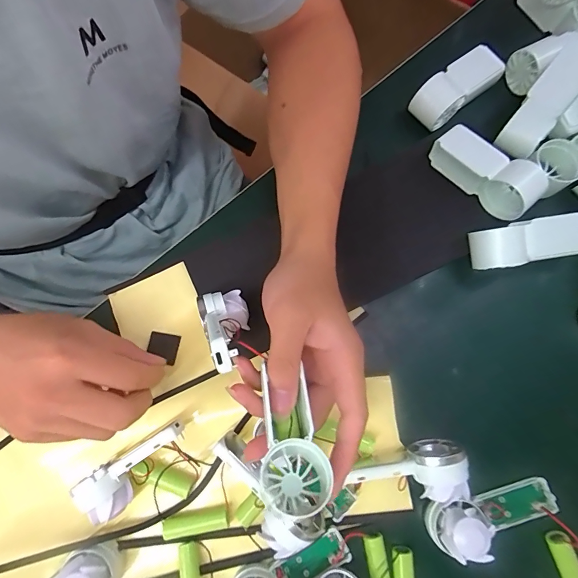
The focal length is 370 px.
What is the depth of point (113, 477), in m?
0.266
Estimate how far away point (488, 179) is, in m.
0.306
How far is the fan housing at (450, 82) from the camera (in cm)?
35.4
